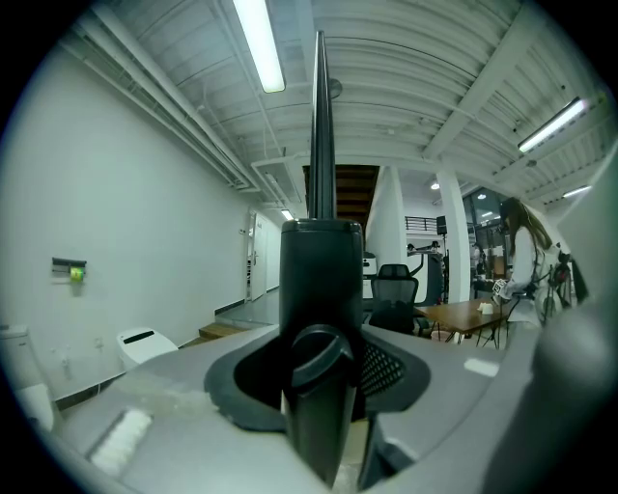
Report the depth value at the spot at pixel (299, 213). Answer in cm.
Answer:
The camera is 399.9 cm from the spot at pixel (299, 213).
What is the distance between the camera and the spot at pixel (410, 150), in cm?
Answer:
Somewhere near 165.1 cm.
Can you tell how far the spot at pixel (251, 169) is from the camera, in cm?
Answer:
Close to 220.1 cm.
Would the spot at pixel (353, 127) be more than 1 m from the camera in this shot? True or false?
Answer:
true
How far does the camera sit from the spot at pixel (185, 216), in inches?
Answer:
Around 57.6 in.
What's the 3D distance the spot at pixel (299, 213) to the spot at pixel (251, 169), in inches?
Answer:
Straight line: 77.3 in.
